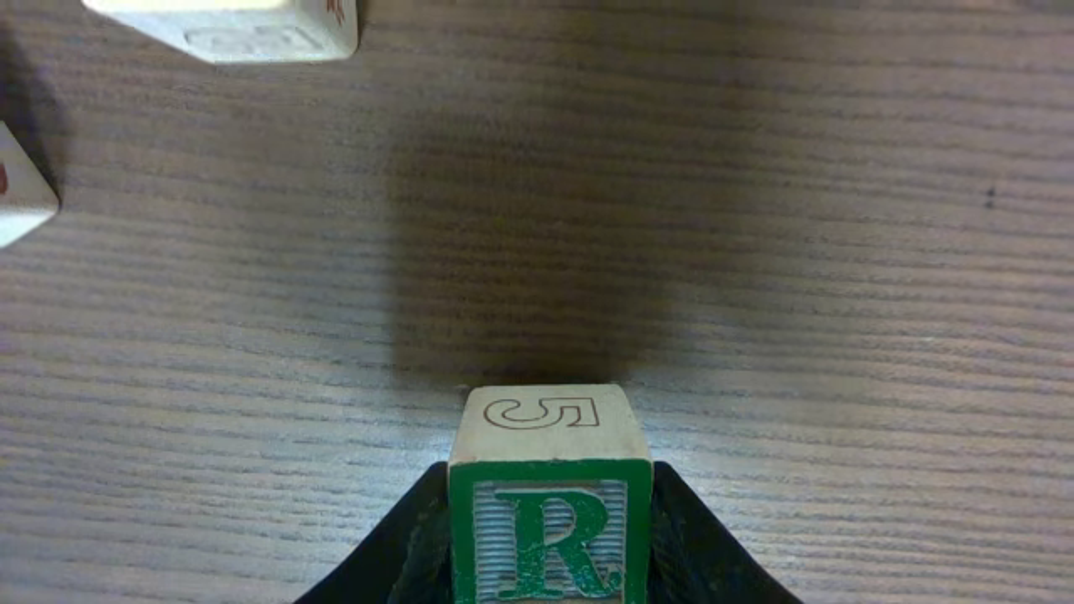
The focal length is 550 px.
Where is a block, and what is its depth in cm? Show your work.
Position in the image: (549, 463)
Edge pixels: (448, 494), (650, 494)
Size in pixels = 650 - 448 = 202 px
True size ≈ 2.8 cm
Depth = focal length · true size / size in pixels = 550 · 2.8 / 202 = 7.6 cm
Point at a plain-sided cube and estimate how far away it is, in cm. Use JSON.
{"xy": [27, 198], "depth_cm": 10.1}
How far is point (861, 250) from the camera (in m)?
0.114
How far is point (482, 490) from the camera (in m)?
0.076
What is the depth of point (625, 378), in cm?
11.7
